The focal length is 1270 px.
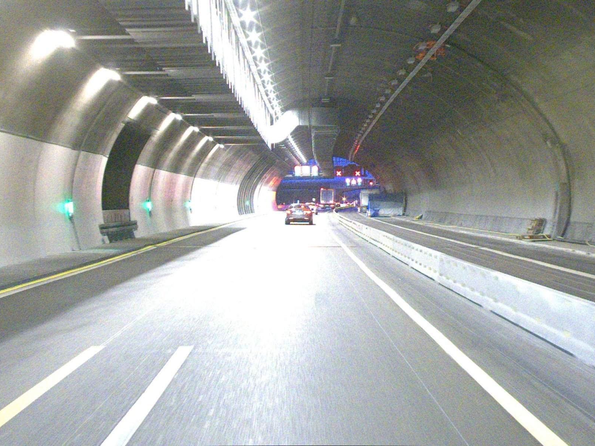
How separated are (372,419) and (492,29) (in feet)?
112

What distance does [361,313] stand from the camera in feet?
56.8

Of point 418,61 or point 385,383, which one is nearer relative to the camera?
point 385,383

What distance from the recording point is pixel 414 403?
9.57 metres

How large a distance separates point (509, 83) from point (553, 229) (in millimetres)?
7023

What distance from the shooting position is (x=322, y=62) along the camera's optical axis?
6104cm

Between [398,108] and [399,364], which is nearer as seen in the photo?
[399,364]

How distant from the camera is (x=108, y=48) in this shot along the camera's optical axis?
31.6 metres

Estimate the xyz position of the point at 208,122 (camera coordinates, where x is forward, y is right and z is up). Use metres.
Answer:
(60.93, -4.26, 4.76)

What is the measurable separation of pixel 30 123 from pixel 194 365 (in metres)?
18.6

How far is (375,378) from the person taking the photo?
10.9 meters

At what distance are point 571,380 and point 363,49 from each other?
46.4 metres

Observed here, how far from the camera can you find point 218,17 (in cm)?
2854

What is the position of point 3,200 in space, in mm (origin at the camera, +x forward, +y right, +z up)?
(28267, -6517, 501)

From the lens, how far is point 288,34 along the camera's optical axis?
1913 inches

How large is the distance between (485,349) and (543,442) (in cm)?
508

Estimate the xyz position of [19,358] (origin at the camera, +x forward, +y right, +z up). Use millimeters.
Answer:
(12308, -2685, -1299)

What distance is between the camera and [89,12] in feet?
89.7

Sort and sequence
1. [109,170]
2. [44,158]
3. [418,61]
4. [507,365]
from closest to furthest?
[507,365], [44,158], [109,170], [418,61]

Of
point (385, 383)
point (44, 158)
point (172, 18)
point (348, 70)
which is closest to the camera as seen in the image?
point (385, 383)

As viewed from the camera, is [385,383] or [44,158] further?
[44,158]

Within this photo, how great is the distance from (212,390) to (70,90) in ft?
72.3

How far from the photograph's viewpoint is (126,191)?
51.2 meters
